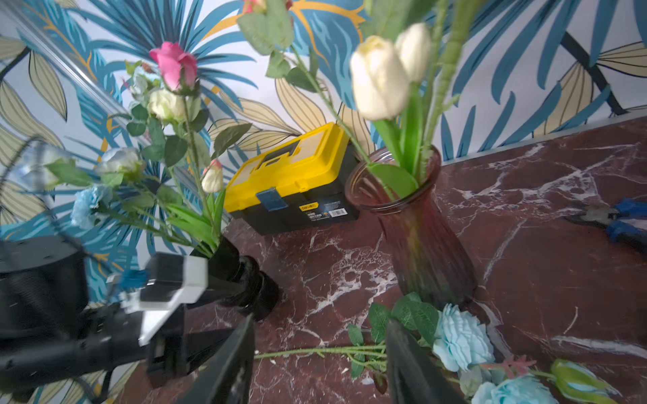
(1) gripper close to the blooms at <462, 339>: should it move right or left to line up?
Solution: Right
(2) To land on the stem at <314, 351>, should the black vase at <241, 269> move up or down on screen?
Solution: Down
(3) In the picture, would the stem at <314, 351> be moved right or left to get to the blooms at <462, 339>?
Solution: Right
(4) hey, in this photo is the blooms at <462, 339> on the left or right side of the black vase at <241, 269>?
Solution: Right
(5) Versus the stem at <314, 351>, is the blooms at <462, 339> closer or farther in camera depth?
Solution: Closer
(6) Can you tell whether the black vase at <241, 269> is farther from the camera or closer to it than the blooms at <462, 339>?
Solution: Farther
